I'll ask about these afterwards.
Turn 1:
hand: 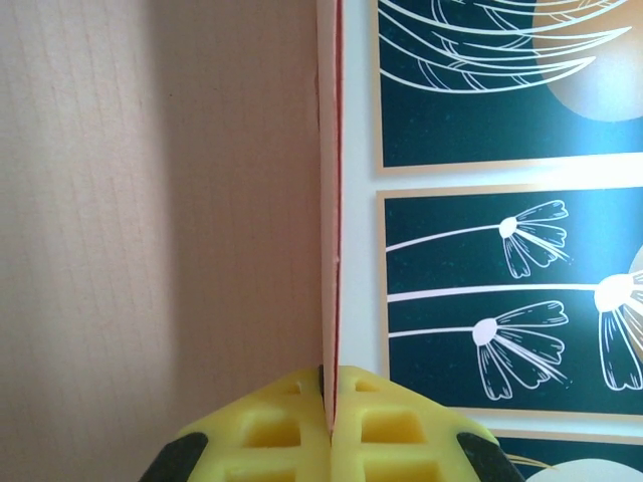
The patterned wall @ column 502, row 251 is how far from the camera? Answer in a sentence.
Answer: The picture puts the patterned wall @ column 502, row 251 at a depth of 54.0 cm.
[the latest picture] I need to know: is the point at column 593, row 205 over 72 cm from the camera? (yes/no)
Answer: No
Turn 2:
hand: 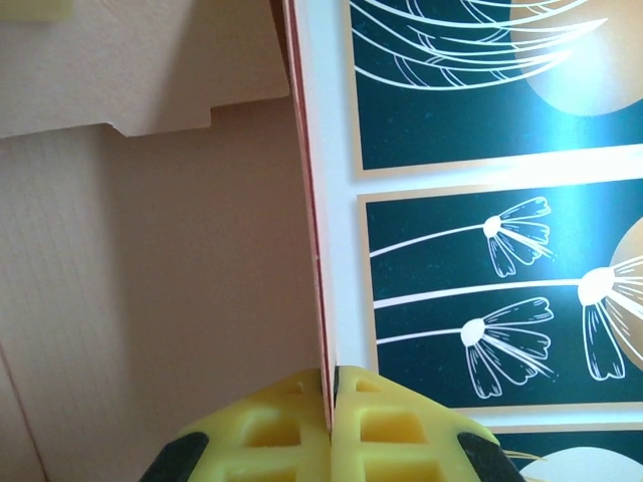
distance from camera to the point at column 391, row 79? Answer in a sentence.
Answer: The point at column 391, row 79 has a depth from the camera of 50.9 cm.
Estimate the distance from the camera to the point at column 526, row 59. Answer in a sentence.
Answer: The depth of the point at column 526, row 59 is 49.1 cm.
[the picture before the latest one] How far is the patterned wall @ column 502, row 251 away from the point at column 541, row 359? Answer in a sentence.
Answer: Measured in 3D, the distance from the patterned wall @ column 502, row 251 to the point at column 541, row 359 is 16.2 cm.
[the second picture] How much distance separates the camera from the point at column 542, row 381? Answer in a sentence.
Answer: In camera coordinates, the point at column 542, row 381 has a depth of 55.5 cm.
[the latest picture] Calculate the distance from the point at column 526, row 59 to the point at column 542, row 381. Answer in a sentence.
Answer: Between the point at column 526, row 59 and the point at column 542, row 381, the distance is 43.1 cm.
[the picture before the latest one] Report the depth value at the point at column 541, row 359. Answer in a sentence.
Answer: The point at column 541, row 359 lies at roughly 54.8 cm from the camera.
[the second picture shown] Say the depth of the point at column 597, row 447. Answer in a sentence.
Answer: From the look of it, the point at column 597, row 447 is 56.3 cm from the camera.
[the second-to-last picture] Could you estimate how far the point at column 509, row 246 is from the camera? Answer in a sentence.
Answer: The camera is separated from the point at column 509, row 246 by 53.7 cm.
